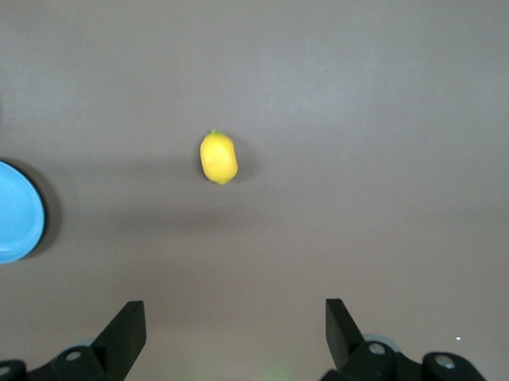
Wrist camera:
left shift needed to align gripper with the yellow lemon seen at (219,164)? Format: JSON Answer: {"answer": true}
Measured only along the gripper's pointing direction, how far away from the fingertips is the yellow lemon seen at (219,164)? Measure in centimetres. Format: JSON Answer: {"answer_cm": 34.8}
